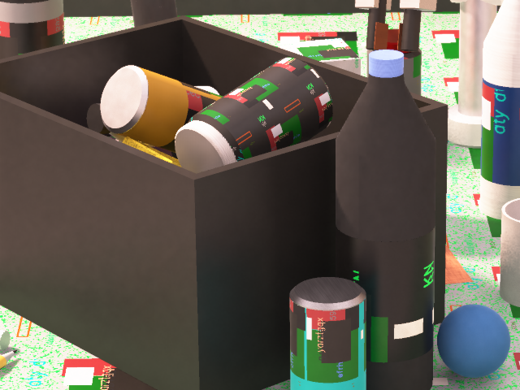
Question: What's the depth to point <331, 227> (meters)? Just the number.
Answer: 2.06

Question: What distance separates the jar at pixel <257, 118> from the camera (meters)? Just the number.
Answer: 2.08

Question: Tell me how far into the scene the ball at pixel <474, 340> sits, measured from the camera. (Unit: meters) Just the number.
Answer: 2.04

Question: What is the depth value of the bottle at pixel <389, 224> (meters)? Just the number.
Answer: 1.97

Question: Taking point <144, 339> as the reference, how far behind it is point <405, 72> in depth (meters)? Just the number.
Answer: 0.66

